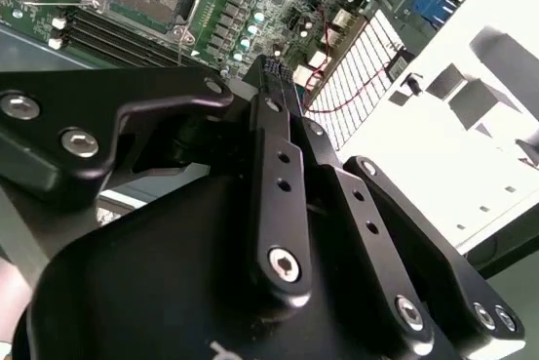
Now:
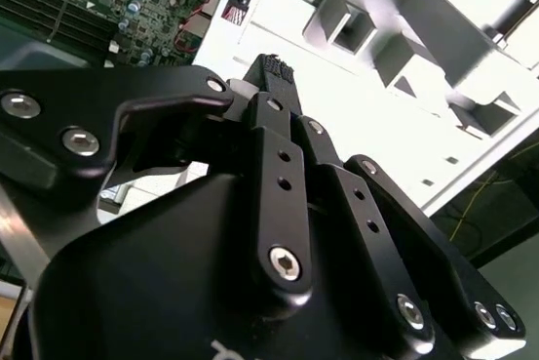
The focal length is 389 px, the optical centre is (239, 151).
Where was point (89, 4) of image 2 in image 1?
[194, 52]
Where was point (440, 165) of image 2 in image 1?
[499, 194]
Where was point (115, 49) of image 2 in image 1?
hidden
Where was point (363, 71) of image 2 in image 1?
[437, 111]
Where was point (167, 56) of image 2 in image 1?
hidden
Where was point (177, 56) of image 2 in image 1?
hidden
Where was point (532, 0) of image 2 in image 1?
out of view
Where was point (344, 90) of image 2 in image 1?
[417, 127]
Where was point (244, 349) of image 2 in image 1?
on the gripper
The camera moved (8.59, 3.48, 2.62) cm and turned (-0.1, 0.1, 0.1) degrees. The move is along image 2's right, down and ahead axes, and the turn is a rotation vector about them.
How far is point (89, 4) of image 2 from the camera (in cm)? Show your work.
In image 1: (194, 52)
Lens distortion: small
Corrected for the turn = (194, 52) rotated by (0.1, -0.1, -0.1) degrees = (193, 51)
Parallax in x = 193 - 89 = 104 px
Pixels from centre = 193 - 239 = -46 px
Depth = (focal length * move right - pixels from centre * move ahead) / parallax = (389 * 8.59 - (-46) * 2.62) / 104 = (3341.51 - (-120.52)) / 104 = 3462.03 / 104 = 33.3 cm
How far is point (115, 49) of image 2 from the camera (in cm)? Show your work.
In image 1: hidden, so can't triangulate
Depth ≈ 33.3 cm
